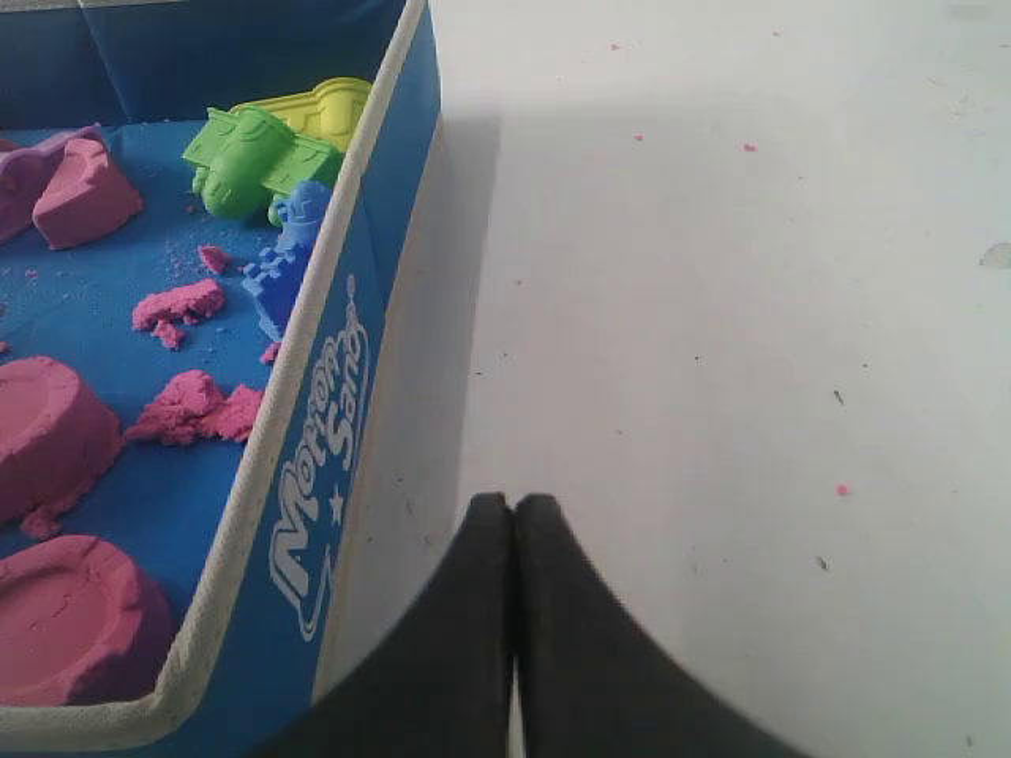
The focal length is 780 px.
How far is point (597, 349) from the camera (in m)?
0.329
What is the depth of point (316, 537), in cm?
22.9
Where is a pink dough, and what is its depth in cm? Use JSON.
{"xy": [60, 441], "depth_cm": 29.3}
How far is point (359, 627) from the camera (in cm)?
25.1
